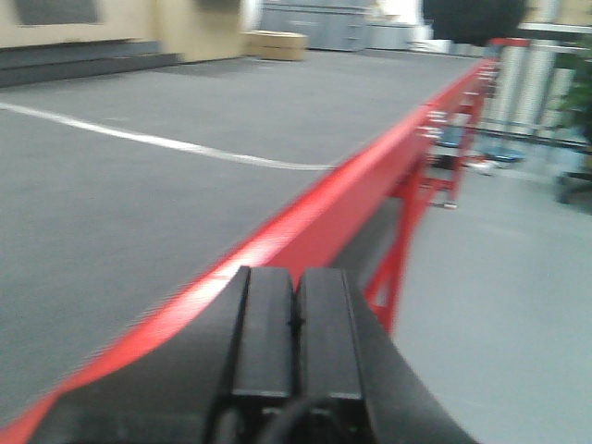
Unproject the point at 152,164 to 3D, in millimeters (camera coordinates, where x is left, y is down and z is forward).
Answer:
(187, -52, 638)

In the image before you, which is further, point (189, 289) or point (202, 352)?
point (189, 289)

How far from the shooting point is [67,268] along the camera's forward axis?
379 millimetres

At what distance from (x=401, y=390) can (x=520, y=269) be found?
200.3cm

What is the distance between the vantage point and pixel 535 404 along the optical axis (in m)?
1.21

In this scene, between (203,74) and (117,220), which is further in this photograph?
(203,74)

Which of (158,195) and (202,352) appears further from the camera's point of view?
(158,195)

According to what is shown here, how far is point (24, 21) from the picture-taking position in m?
1.11

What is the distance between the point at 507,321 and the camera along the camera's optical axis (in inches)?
60.09

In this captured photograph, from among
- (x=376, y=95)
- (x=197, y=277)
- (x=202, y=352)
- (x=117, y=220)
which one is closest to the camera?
(x=202, y=352)

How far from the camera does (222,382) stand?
0.07 metres

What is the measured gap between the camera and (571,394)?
1247mm

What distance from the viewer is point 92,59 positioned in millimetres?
1324

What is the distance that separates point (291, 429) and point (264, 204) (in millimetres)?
458

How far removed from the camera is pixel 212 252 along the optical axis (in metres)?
0.41

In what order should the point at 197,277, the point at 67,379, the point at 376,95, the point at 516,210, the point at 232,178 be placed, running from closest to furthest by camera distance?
1. the point at 67,379
2. the point at 197,277
3. the point at 232,178
4. the point at 376,95
5. the point at 516,210

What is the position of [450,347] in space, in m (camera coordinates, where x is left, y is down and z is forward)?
(-0.502, 0.446, 1.401)

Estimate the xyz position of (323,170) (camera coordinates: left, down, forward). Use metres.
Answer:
(-0.051, -0.042, 0.624)

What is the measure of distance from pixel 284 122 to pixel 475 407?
90.3 centimetres

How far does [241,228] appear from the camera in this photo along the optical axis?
462mm

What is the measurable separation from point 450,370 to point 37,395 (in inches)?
49.79

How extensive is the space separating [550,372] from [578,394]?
89 mm

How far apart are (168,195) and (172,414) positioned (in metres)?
0.49
